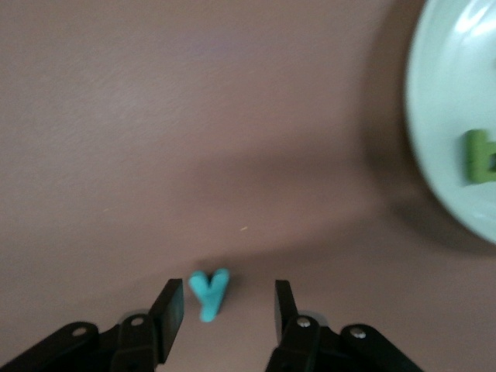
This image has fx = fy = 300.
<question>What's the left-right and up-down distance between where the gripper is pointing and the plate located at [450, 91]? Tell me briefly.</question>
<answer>127mm right and 114mm up in the gripper's own frame.</answer>
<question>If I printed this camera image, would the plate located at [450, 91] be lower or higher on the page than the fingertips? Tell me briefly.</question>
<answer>In the camera image, the plate located at [450, 91] appears higher than the fingertips.</answer>
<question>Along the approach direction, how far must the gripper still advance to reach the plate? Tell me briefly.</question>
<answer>20mm more.</answer>
